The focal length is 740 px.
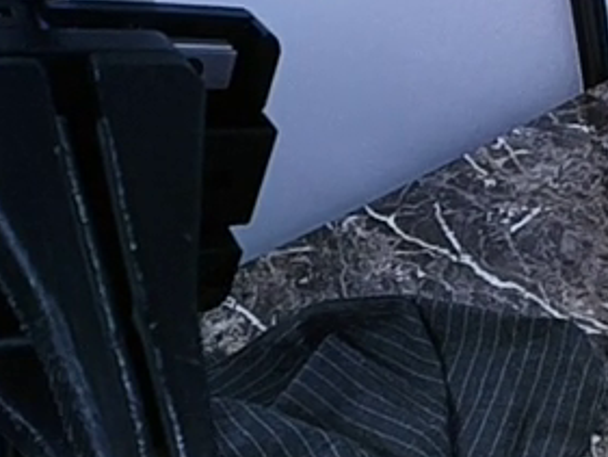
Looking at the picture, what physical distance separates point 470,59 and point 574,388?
401 millimetres

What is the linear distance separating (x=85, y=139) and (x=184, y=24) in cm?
4.4

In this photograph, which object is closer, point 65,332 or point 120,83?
point 65,332

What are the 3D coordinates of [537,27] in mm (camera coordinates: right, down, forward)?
(260, -216, 768)

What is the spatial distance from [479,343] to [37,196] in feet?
1.455

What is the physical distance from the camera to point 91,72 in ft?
0.374

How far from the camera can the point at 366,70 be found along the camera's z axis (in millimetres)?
708

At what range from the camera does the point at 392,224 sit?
0.692 meters

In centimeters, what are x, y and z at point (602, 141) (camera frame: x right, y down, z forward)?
(29.7, -8.3, 69.4)

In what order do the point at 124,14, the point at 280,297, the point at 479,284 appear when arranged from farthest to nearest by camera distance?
the point at 280,297
the point at 479,284
the point at 124,14

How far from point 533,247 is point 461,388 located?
0.570ft

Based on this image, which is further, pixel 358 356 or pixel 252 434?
pixel 358 356

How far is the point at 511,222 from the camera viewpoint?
0.643 m

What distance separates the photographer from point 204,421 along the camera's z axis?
3.72 inches

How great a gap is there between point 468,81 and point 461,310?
0.326m

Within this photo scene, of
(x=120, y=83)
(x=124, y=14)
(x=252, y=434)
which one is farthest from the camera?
(x=252, y=434)

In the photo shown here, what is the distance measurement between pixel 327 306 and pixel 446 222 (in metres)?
0.202

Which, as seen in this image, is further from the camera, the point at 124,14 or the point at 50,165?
the point at 124,14

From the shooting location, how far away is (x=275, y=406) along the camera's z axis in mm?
483

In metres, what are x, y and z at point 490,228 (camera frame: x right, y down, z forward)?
(0.165, 0.000, 0.646)

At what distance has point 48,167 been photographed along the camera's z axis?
4.04 inches

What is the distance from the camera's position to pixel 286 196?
2.392 feet

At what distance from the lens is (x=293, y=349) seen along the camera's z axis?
52.6cm
